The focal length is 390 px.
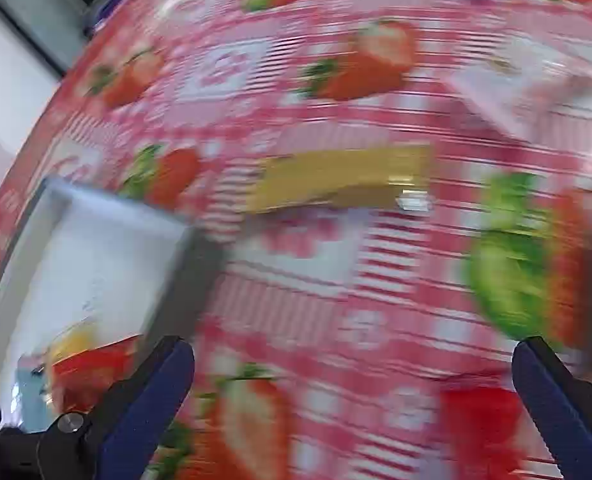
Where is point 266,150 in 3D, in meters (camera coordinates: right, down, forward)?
(-0.019, -0.054, 0.237)

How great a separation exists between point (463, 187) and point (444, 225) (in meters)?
0.023

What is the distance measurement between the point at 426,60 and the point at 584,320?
17.8 cm

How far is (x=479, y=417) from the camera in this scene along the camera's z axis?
0.125m

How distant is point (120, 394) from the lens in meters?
0.082

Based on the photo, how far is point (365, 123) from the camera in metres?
0.215

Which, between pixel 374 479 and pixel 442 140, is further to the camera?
pixel 442 140

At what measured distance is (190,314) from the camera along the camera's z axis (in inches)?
7.67

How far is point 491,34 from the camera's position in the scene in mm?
207

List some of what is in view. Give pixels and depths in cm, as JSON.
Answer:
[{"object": "red twist-end packet", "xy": [488, 479], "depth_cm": 10.7}, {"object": "strawberry-print tablecloth", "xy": [366, 320], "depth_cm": 16.8}, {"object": "gold bar-shaped packet", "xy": [341, 176], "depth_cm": 18.8}]

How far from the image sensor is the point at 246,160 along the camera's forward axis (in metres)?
0.240

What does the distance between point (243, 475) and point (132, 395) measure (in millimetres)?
108

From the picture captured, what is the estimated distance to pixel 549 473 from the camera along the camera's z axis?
108 mm

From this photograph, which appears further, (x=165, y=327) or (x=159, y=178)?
(x=159, y=178)

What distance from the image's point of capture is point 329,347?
0.170 meters

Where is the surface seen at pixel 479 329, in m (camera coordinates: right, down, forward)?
(0.074, 0.038, 0.145)

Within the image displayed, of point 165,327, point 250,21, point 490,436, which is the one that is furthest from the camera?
point 250,21

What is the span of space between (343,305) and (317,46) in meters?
0.195
